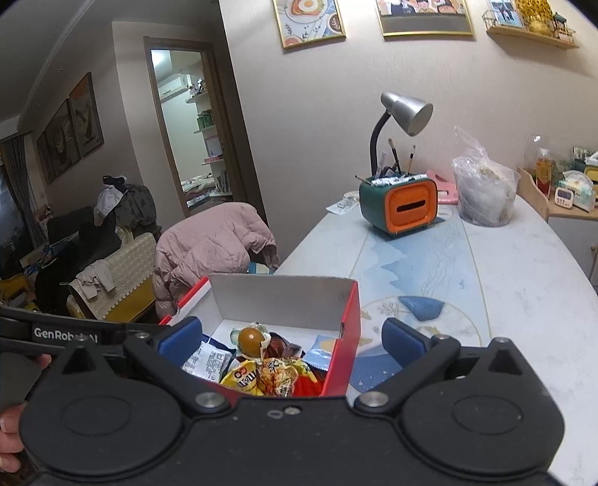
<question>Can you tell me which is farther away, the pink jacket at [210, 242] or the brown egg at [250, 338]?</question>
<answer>The pink jacket is more distant.</answer>
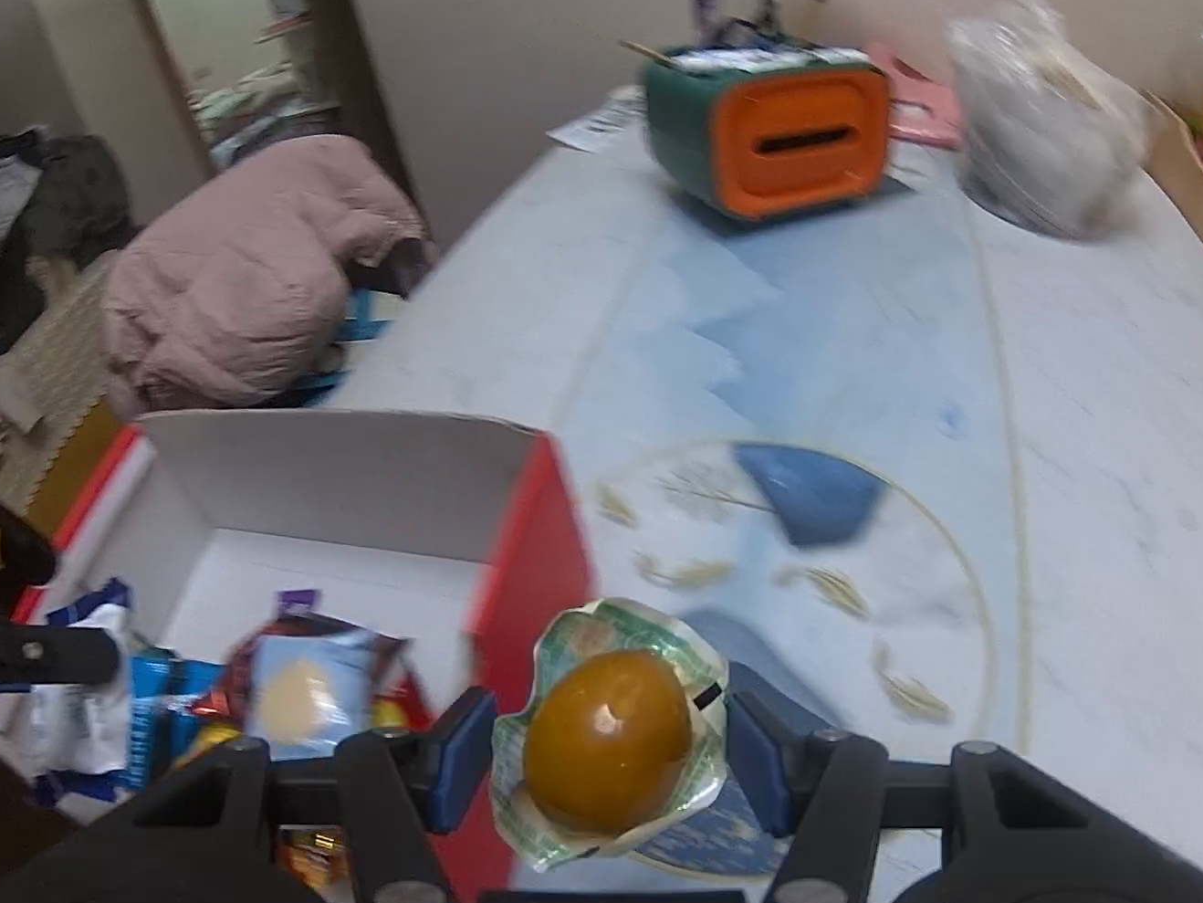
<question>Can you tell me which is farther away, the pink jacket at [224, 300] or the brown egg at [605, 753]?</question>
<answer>The pink jacket is more distant.</answer>
